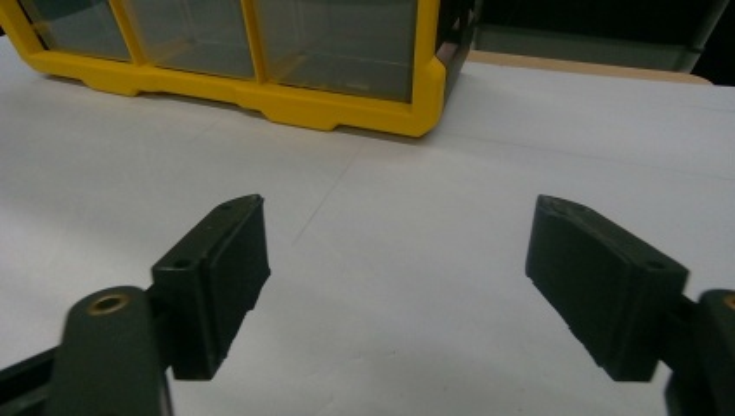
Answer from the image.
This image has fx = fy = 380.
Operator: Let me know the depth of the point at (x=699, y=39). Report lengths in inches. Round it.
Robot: Depth: 48 inches.
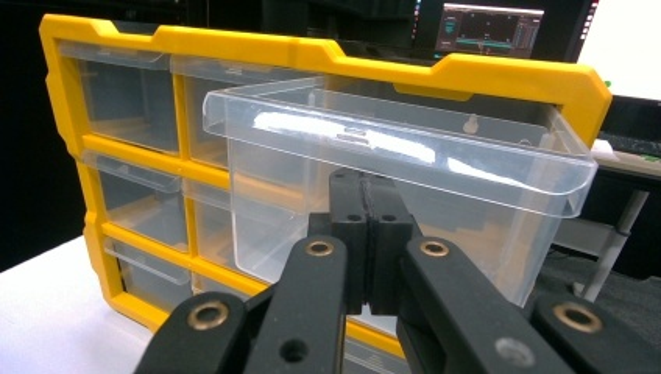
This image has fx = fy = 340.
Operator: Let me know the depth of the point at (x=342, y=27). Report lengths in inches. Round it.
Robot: Depth: 81 inches.
